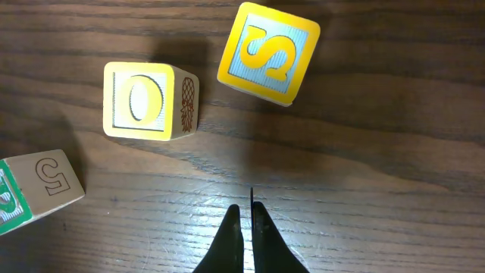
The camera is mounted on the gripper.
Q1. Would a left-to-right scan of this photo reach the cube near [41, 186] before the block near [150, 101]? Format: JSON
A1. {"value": "yes"}

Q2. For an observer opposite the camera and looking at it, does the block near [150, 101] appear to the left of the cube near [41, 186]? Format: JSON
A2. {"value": "yes"}

